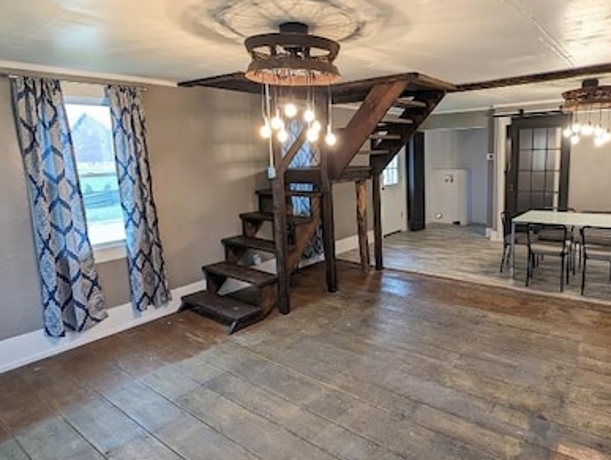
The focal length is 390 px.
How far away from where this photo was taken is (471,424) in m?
2.23

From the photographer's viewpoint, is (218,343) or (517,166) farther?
(517,166)

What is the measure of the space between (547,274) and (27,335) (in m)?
5.31

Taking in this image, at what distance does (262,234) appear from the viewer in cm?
524

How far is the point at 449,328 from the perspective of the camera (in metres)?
3.43

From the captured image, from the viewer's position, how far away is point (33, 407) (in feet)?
10.1

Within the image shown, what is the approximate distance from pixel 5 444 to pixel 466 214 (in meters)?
7.53

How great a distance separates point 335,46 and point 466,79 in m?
2.35

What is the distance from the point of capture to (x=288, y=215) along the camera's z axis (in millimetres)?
4713

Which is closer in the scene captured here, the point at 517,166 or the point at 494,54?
the point at 494,54

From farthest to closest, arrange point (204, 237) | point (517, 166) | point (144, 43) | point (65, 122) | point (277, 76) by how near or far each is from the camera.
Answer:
point (517, 166) → point (204, 237) → point (65, 122) → point (144, 43) → point (277, 76)

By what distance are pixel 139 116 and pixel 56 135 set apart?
27.5 inches

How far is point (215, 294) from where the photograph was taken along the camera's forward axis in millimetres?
4621

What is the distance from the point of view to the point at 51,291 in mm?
3684

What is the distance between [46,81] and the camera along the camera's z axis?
3.51 metres

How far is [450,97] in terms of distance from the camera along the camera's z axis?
5143mm

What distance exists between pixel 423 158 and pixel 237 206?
4.55 m

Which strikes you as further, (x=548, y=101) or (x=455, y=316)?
(x=548, y=101)

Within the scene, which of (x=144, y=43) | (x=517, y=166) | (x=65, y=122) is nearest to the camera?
(x=144, y=43)

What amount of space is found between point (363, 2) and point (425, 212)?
6686 millimetres

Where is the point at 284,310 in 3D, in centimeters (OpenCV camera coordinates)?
(-16, 81, 417)

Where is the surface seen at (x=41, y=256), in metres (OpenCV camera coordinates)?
(-2.05, 0.19, 3.62)

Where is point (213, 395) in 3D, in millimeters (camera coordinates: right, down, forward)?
(-577, 1115, 2899)
